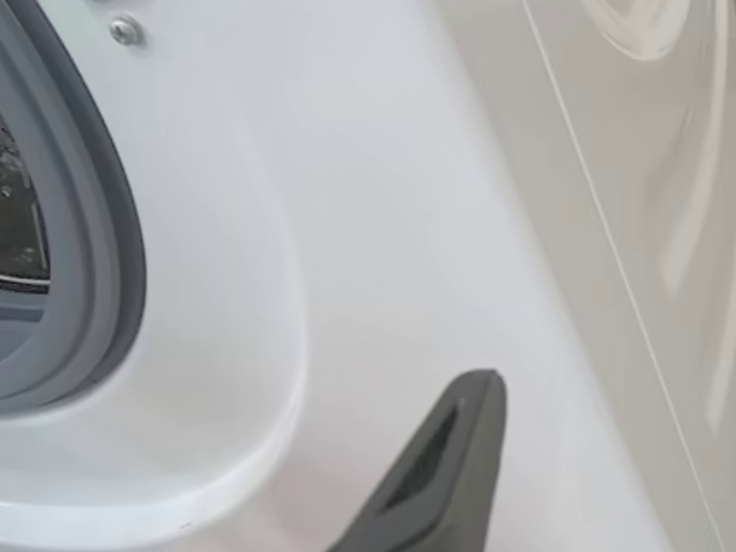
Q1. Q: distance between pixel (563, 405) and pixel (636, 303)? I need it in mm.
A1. ~60 mm

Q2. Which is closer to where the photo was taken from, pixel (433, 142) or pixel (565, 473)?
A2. pixel (433, 142)

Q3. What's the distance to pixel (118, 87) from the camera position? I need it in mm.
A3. ~301 mm

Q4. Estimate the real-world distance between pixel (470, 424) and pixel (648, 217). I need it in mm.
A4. ~277 mm

